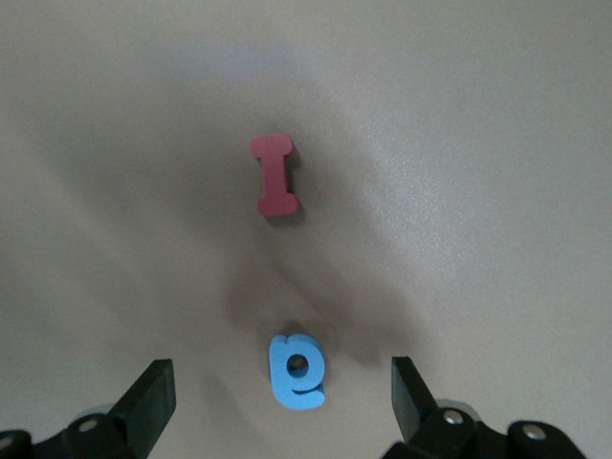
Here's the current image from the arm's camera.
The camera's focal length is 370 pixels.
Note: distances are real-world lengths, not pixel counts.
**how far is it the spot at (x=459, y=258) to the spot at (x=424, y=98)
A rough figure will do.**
0.07 meters

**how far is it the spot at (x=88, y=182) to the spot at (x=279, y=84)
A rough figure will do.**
0.09 meters

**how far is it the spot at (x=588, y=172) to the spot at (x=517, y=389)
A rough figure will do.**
0.10 meters

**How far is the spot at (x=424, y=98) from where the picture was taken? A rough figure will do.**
0.15 meters

